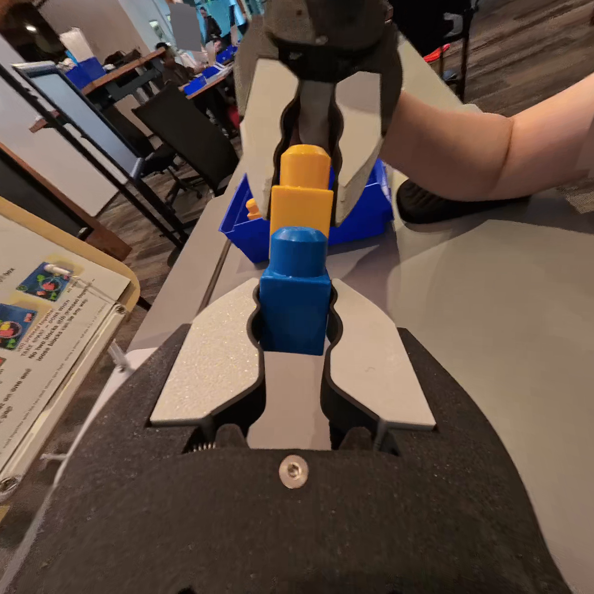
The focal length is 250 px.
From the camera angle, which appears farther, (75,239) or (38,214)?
(38,214)

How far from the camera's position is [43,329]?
28.5cm

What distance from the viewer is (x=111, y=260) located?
14.40 inches

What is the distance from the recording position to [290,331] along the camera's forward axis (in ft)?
0.385

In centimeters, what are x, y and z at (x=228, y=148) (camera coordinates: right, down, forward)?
(-40.1, -86.6, 145.8)

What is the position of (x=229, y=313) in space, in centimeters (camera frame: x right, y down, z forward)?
(-2.7, 0.7, 10.0)

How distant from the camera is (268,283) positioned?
10.8 cm

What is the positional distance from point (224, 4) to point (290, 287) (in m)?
7.658

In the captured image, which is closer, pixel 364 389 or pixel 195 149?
pixel 364 389

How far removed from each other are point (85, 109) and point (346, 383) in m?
1.116

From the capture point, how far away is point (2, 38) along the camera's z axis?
3461 millimetres

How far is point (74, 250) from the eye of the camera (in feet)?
1.102

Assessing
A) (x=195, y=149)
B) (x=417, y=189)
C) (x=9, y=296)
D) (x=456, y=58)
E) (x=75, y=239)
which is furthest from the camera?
(x=456, y=58)

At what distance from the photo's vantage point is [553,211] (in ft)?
1.088

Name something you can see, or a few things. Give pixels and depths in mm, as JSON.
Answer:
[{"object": "blue bin", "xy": [363, 218], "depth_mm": 400}, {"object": "yellow block", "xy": [302, 205], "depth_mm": 125}, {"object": "blue block", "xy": [294, 315], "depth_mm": 114}, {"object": "grey table", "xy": [482, 289], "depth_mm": 307}]

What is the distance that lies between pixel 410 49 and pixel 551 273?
130.7 cm

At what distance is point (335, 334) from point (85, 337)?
0.347 metres

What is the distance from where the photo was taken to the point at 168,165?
2.761m
